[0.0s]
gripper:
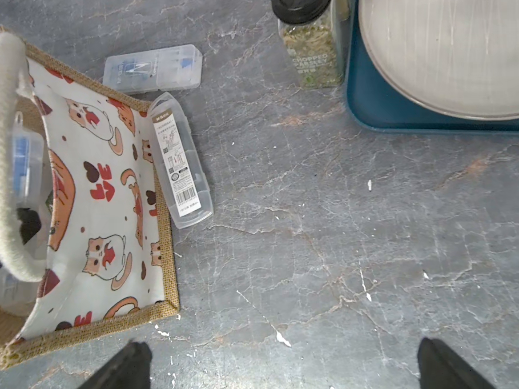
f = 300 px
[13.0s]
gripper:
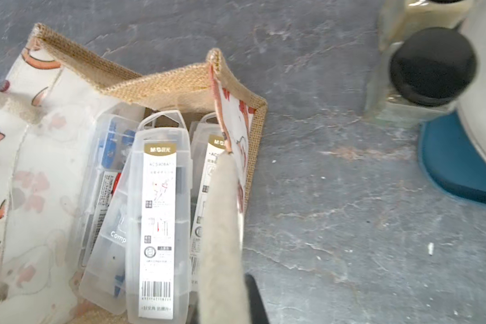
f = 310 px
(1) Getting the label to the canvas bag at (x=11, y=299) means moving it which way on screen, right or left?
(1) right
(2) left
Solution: 2
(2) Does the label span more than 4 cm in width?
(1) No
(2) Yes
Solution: 1
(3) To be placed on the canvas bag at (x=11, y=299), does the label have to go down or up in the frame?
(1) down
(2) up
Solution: 1
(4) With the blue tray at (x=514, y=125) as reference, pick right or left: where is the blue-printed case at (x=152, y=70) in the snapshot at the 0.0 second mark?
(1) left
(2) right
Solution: 1
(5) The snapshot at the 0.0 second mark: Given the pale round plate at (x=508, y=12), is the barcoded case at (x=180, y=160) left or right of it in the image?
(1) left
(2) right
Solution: 1
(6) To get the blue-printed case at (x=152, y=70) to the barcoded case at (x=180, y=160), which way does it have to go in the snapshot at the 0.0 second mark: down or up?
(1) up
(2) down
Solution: 2
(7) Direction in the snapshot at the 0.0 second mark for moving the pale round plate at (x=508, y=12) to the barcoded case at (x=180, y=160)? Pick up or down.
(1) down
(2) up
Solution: 1
